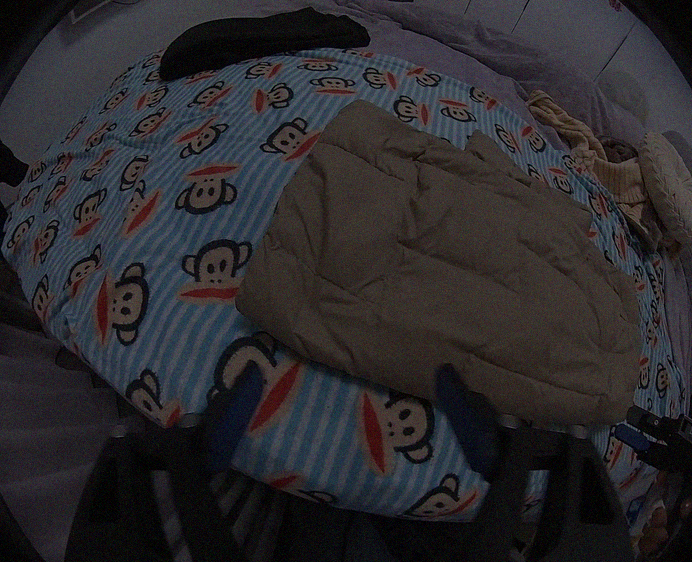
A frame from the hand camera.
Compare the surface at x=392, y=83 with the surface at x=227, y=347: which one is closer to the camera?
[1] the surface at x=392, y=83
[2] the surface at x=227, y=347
2
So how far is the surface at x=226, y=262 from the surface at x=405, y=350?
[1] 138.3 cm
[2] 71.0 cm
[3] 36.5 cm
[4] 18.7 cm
4
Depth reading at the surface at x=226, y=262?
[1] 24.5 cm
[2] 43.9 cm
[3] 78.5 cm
1
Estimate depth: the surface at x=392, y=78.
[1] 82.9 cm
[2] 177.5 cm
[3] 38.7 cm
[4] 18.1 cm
3
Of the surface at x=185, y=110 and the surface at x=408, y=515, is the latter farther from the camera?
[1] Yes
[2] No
2
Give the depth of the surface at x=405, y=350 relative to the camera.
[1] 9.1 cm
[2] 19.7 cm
2
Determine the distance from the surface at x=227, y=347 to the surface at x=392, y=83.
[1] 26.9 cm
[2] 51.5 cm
2
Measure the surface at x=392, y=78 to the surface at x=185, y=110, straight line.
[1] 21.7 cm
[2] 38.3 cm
2
